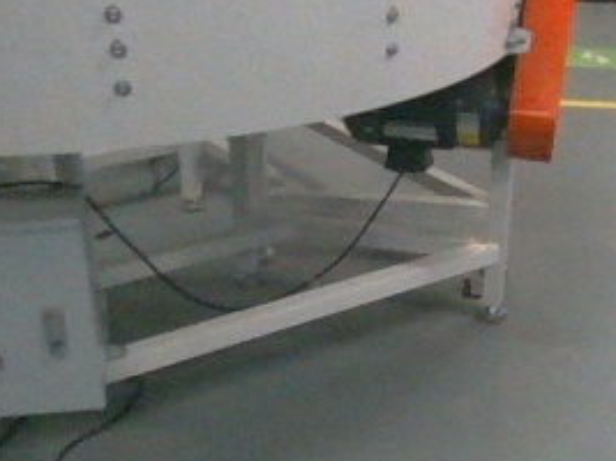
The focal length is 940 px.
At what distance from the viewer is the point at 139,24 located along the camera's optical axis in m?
1.191

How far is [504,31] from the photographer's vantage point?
160.7 centimetres

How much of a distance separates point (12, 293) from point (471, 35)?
0.808 meters

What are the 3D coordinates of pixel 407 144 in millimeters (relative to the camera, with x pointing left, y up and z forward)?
(-187, 160, 1763)

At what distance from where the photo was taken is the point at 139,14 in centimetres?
118.8

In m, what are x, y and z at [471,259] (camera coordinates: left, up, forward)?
(-0.341, -0.062, 1.926)

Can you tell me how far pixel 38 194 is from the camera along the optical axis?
1433 millimetres

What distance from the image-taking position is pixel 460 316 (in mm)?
2026

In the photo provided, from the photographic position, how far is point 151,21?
119.5 centimetres

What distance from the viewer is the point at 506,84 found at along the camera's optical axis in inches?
66.29

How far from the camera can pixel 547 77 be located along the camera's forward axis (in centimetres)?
164.9

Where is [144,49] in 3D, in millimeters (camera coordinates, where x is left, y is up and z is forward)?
(203, 224, 1206)

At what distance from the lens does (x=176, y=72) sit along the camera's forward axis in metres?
1.227
